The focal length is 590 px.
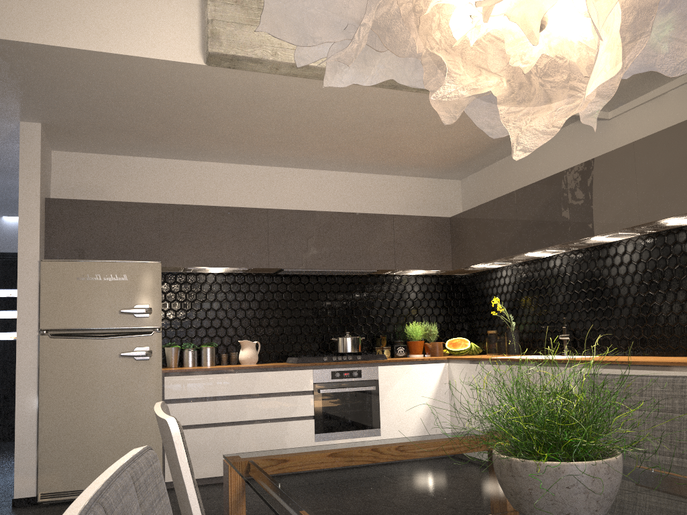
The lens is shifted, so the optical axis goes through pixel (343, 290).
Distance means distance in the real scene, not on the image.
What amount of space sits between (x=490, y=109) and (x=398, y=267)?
3880mm

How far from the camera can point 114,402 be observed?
4.27 metres

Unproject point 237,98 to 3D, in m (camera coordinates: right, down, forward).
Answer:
(-0.72, -1.30, 4.04)

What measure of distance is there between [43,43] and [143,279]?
5.72 ft

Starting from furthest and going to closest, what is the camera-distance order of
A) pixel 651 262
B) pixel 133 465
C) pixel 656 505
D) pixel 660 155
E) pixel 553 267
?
pixel 553 267 → pixel 651 262 → pixel 660 155 → pixel 656 505 → pixel 133 465

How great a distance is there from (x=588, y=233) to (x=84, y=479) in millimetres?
3892

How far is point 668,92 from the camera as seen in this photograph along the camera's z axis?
3888 mm

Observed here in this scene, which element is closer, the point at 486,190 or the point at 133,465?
the point at 133,465

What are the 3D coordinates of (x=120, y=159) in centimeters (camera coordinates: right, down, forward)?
(-193, -113, 513)

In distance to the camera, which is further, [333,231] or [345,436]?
[333,231]

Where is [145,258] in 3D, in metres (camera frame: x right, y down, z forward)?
(-1.60, -0.26, 4.79)

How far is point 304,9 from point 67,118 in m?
3.62

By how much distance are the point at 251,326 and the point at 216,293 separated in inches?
17.1

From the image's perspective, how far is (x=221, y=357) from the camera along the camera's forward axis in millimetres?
5176

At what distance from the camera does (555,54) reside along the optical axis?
4.41ft

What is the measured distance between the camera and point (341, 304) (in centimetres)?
569

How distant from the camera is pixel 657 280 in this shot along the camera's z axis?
12.9 feet

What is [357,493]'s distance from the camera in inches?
51.3

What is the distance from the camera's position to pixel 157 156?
5.19 metres

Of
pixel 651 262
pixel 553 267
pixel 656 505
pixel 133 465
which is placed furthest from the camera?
pixel 553 267

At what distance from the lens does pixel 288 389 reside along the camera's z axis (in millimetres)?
4827

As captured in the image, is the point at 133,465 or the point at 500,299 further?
the point at 500,299

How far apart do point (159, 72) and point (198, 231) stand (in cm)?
157
